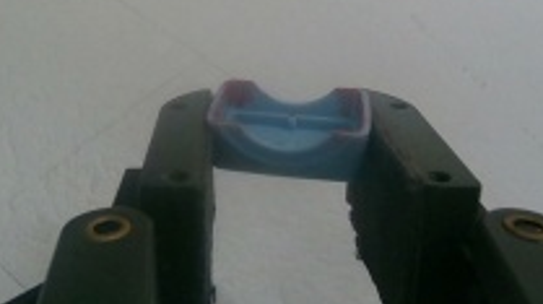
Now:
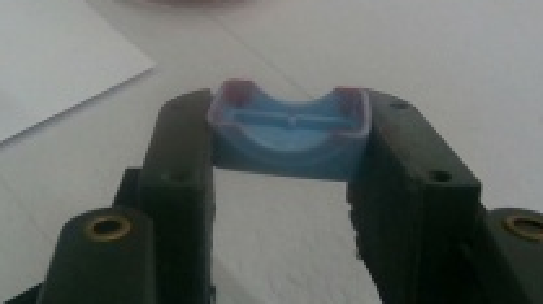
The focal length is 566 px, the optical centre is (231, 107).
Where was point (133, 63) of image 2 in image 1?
out of view
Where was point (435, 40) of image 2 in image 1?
out of view
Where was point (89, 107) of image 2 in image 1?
out of view
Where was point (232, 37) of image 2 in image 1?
out of view
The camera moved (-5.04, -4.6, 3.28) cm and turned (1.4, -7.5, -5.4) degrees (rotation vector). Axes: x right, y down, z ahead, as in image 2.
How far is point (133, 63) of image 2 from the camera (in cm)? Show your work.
Same point in image 1: out of view, so can't triangulate
Estimated depth ≈ 17.9 cm
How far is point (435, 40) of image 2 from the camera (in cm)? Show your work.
Same point in image 1: out of view, so can't triangulate
Estimated depth ≈ 21.3 cm
